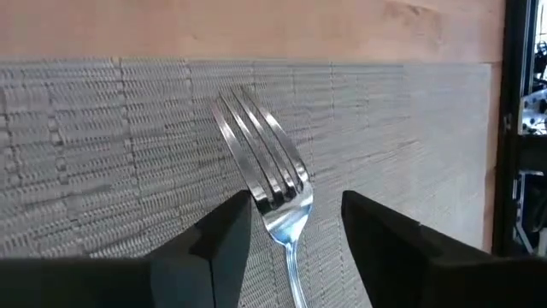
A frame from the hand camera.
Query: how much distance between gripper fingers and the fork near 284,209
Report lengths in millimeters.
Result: 7 mm
